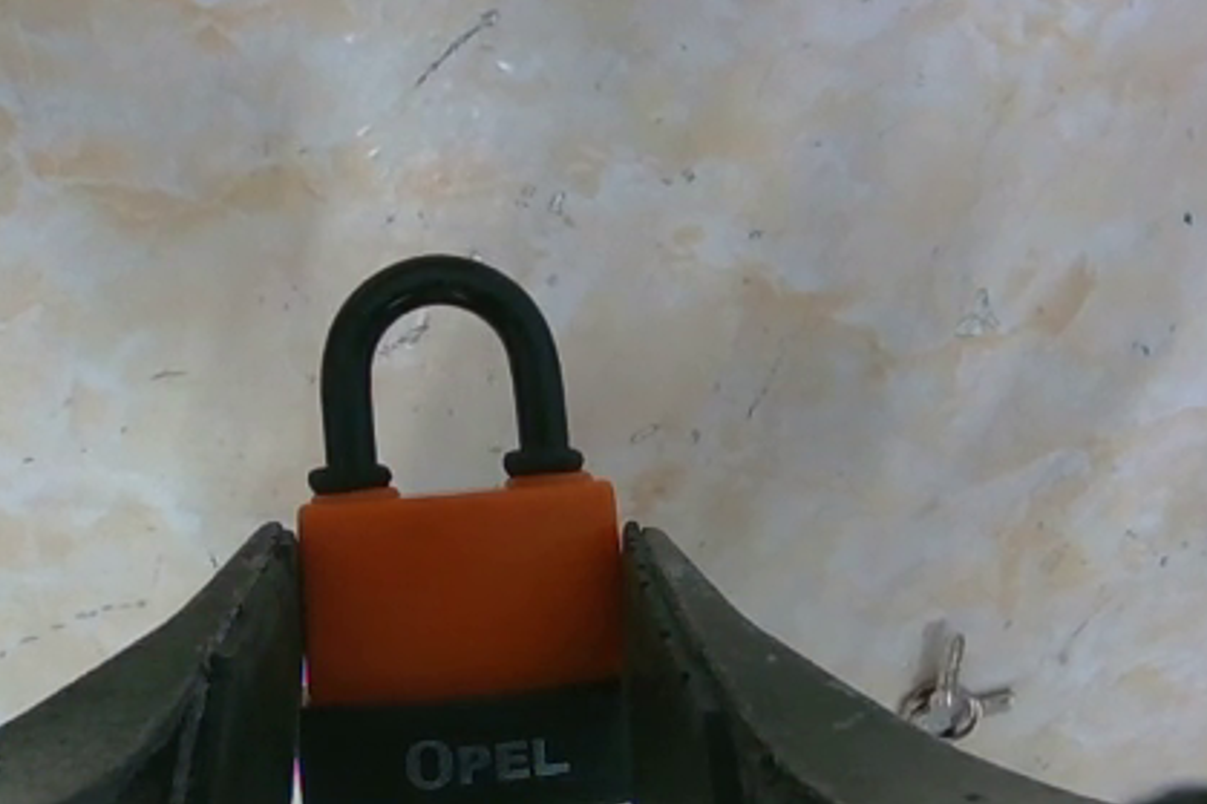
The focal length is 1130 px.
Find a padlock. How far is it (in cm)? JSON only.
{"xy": [456, 615], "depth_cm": 14.0}
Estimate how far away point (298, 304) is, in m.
0.214
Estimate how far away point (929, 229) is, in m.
0.252
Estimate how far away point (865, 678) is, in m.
0.309
